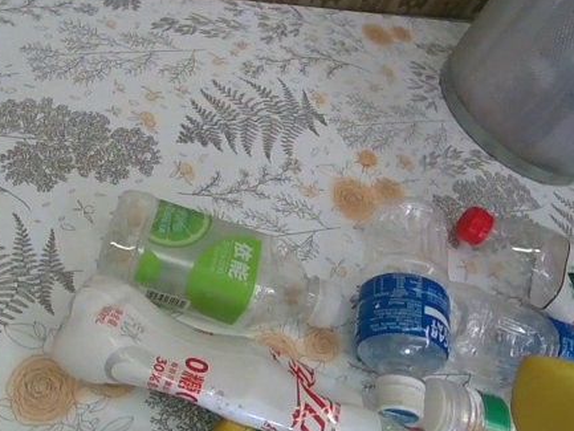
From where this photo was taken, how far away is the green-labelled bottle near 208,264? 31.4 centimetres.
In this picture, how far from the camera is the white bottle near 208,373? Its depth is about 27.3 centimetres.
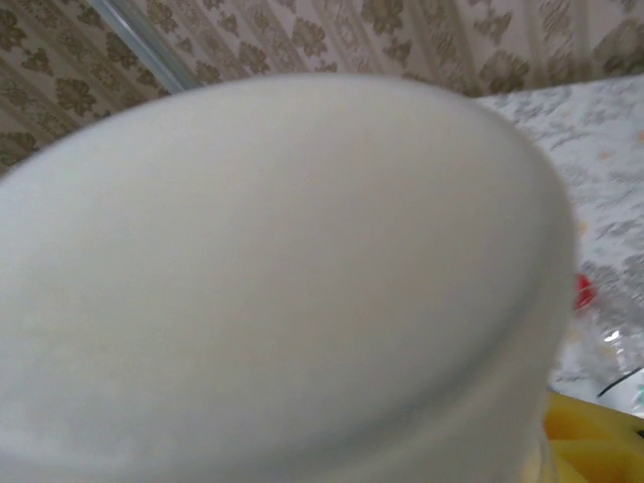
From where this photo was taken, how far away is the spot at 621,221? 37.6 centimetres.
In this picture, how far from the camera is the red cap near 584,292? Its depth is about 32.4 centimetres.
